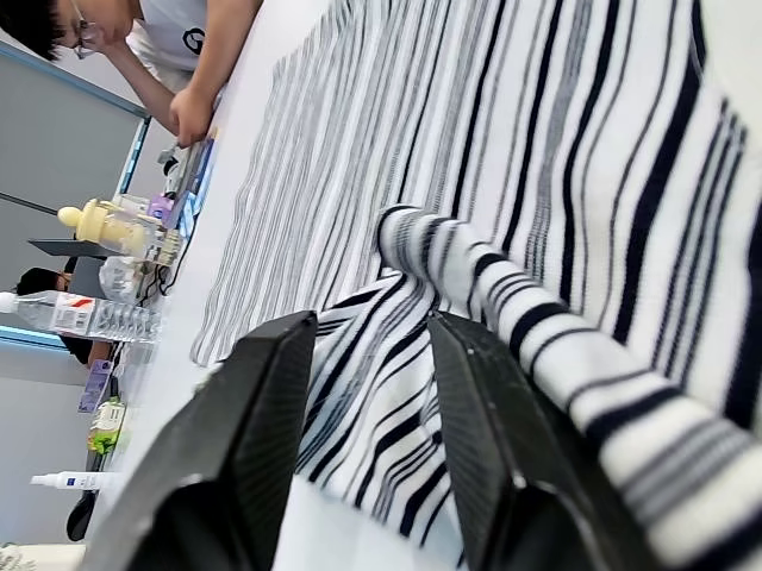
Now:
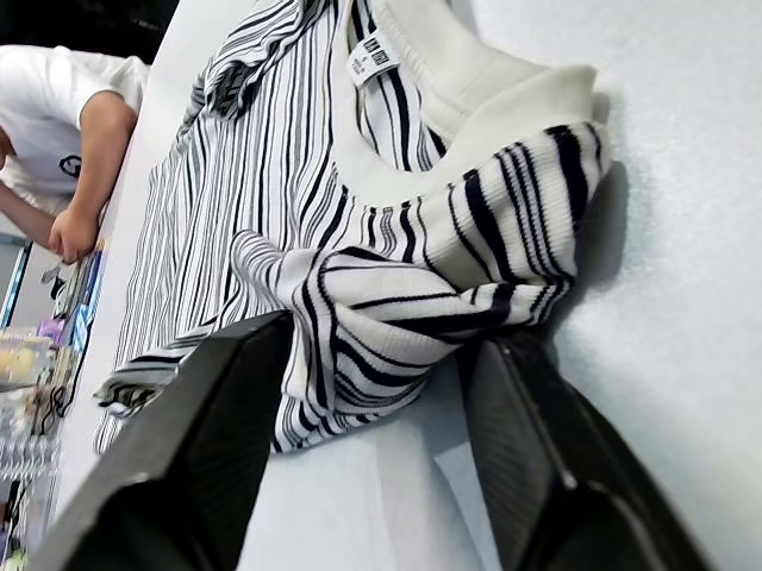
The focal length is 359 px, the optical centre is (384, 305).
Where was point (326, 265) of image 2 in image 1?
moved
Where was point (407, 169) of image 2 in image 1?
out of view
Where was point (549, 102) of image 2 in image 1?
out of view
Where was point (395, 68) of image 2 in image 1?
out of view
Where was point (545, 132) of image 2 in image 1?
out of view
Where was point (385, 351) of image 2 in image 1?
out of view
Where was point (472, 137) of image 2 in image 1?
out of view
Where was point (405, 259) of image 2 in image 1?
out of view
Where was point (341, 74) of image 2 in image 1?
out of view
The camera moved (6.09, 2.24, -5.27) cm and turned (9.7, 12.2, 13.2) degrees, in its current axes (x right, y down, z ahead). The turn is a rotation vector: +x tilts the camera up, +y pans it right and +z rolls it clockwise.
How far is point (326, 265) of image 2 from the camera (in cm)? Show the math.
Match in image 1: it moved, so can't triangulate
Depth ≈ 8.8 cm
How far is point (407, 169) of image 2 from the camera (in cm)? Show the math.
Match in image 1: out of view, so can't triangulate
Depth ≈ 12.2 cm
